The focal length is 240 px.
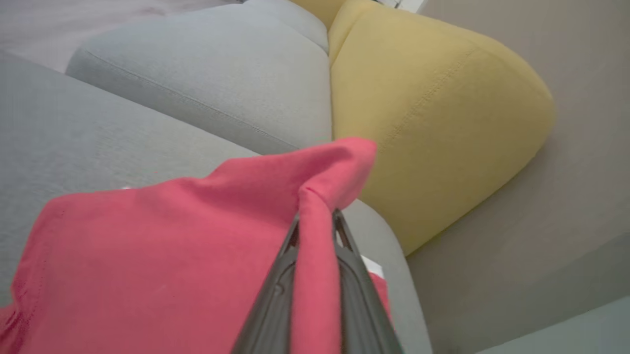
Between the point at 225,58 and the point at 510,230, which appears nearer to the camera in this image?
the point at 510,230

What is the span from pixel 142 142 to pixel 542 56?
0.839 metres

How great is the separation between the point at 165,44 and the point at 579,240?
85.8cm

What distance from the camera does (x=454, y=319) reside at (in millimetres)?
528

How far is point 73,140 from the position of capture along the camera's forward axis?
22.8 centimetres

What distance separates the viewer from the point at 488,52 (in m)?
0.379

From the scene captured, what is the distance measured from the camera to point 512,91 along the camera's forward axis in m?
0.390

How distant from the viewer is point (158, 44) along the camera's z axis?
1.603 ft

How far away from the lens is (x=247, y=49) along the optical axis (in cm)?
66.7

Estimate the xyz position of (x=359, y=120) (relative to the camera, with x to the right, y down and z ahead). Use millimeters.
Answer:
(103, -179, 571)

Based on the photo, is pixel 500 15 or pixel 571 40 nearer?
pixel 571 40

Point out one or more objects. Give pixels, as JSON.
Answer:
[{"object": "folded garment", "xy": [147, 255]}]

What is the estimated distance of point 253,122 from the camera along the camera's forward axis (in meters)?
0.495

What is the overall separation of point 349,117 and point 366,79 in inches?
4.75

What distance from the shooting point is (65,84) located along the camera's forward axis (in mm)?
286

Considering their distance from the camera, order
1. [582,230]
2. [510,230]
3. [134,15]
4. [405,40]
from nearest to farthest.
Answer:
1. [582,230]
2. [510,230]
3. [405,40]
4. [134,15]

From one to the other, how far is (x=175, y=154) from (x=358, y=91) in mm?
539

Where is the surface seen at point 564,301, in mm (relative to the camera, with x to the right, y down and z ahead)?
(499, 210, 459)
